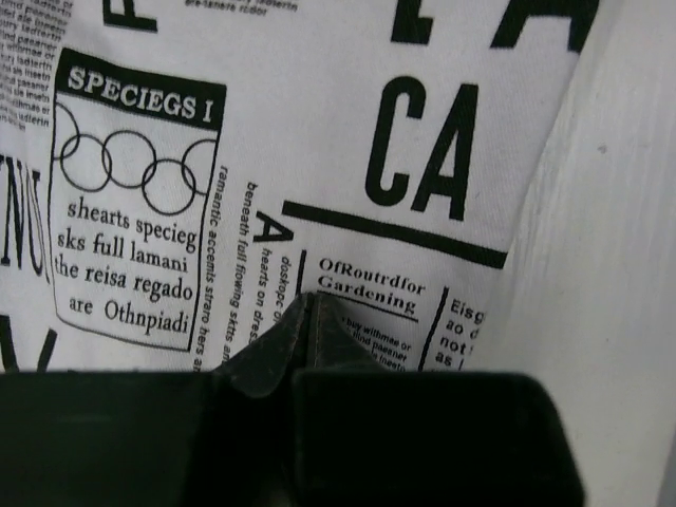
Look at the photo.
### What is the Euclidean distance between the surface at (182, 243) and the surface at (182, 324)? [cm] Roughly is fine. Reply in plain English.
I'd say 3 cm.

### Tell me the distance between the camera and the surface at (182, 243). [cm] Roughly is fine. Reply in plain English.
Roughly 14 cm.

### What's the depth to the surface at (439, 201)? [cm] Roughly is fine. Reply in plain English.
It's roughly 13 cm from the lens.

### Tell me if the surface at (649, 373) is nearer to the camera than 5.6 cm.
No.

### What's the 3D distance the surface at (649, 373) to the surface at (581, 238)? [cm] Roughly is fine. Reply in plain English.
Approximately 5 cm.

